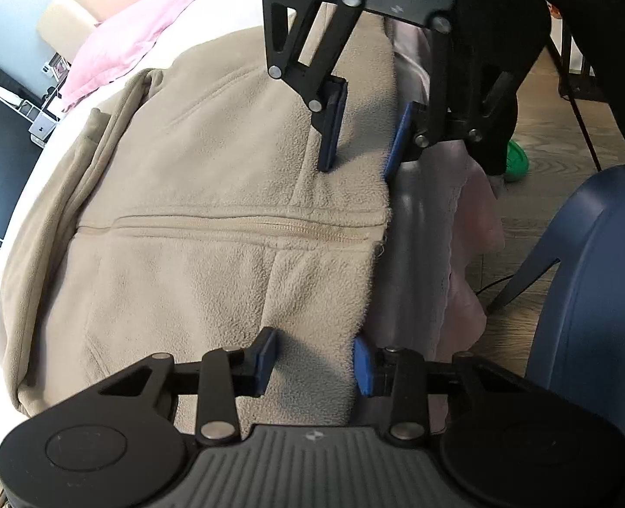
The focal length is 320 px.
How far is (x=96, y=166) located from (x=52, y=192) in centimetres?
9.5

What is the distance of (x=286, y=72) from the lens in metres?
0.139

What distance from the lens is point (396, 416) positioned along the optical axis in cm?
6.5

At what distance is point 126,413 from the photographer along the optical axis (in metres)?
0.060

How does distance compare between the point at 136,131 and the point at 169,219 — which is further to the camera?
the point at 136,131

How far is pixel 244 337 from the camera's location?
6.62 inches

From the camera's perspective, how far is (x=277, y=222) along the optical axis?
183 mm

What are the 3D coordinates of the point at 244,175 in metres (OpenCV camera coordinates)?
(-0.046, -0.054, 0.215)

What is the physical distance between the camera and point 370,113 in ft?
0.605

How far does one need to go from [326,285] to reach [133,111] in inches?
17.08

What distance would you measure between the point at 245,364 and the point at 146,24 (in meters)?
1.039

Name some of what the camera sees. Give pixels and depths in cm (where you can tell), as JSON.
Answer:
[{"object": "pink cloth", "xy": [138, 34], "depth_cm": 68.7}, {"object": "wood floor", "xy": [560, 125], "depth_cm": 77.5}, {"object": "bed", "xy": [24, 202]}, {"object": "blue chair", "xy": [590, 298]}, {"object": "tan fleece jacket", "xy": [208, 211], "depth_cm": 21.8}]

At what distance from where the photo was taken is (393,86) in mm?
185

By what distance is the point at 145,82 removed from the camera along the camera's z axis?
409 millimetres

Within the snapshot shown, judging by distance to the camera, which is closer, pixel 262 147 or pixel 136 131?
pixel 262 147

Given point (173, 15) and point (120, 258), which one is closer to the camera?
point (120, 258)

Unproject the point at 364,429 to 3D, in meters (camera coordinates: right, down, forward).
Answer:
(0.011, 0.037, 0.062)

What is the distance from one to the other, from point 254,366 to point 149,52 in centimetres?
87.6
